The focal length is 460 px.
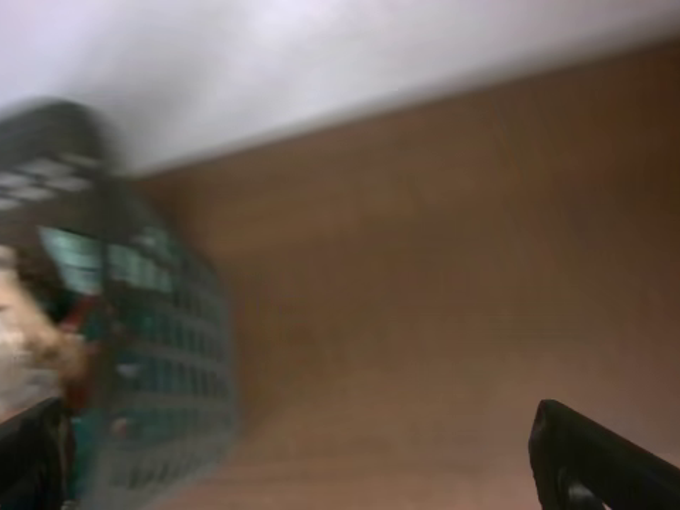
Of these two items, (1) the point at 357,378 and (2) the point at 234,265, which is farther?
(2) the point at 234,265

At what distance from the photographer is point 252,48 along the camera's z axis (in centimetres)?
46.2

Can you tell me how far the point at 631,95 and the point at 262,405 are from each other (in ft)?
1.748

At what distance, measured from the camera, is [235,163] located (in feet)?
1.976

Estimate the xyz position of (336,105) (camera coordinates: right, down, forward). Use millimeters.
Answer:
(-5, -184, 565)

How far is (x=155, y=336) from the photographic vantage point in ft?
1.064

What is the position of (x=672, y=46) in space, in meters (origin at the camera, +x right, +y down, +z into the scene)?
(0.373, -0.236, 0.544)

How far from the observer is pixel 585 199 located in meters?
0.505

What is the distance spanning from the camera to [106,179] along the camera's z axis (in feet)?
0.952

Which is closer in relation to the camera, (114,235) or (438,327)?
(114,235)

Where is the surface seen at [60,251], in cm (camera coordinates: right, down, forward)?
(-29.2, -0.4, 45.6)

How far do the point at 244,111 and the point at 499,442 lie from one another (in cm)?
45.2

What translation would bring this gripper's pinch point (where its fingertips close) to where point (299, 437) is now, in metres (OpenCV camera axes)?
(-0.035, 0.155, 0.382)

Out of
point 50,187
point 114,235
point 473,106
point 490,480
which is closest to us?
point 114,235

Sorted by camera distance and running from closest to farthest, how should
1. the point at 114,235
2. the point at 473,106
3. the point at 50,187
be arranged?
the point at 114,235 → the point at 50,187 → the point at 473,106

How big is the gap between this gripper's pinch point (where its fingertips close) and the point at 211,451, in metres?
0.381

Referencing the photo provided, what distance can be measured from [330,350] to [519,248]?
0.746 ft

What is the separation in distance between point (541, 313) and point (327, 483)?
0.895ft

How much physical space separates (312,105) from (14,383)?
17.21 inches

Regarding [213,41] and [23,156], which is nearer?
[23,156]

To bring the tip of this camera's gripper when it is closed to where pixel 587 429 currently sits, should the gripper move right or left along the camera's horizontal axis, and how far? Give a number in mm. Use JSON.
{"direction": "right", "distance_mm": 50}

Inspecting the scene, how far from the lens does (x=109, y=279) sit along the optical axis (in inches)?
10.86

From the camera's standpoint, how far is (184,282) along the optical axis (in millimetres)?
406

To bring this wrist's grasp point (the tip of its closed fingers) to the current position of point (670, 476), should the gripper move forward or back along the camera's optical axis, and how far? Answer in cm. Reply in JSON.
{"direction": "back", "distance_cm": 2.7}

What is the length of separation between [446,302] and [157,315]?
29.5 centimetres

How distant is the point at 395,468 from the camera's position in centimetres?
45.2

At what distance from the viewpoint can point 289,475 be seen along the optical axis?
0.466 meters
